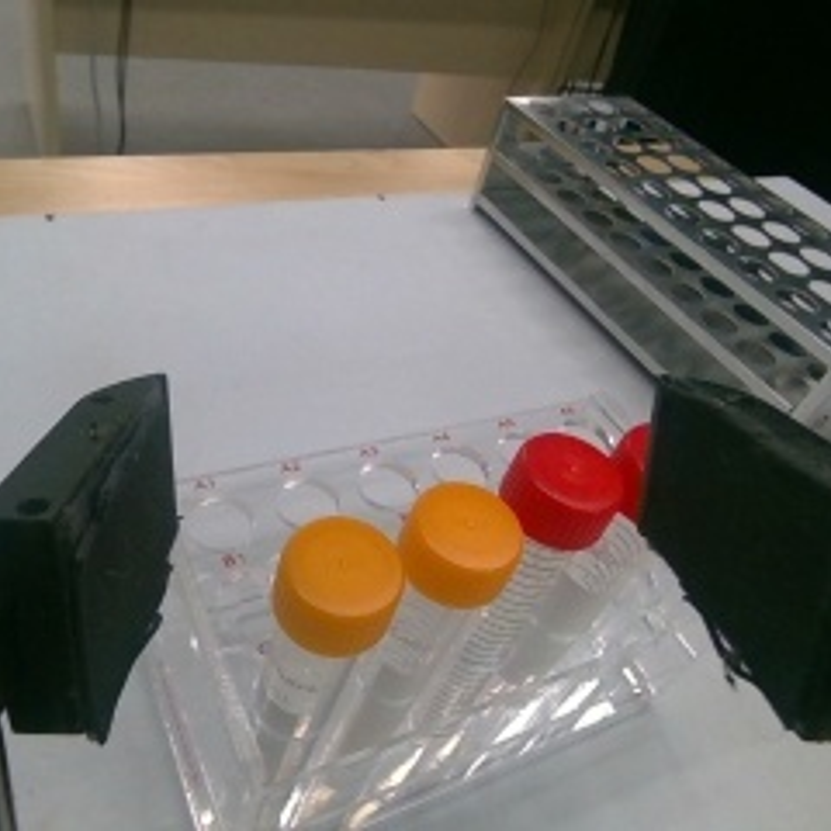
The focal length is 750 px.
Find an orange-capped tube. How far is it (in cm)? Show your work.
Location: (344, 583)
Opposite edges: (304, 649), (367, 522)
Apparent size = √((367 - 304)² + (649 - 522)²) = 142 px
Actual size ≈ 2.3 cm
Depth = focal length · actual size / apparent size = 750 · 2.3 / 142 = 12.1 cm
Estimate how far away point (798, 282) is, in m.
0.332
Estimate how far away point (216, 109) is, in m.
2.153
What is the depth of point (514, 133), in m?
0.435
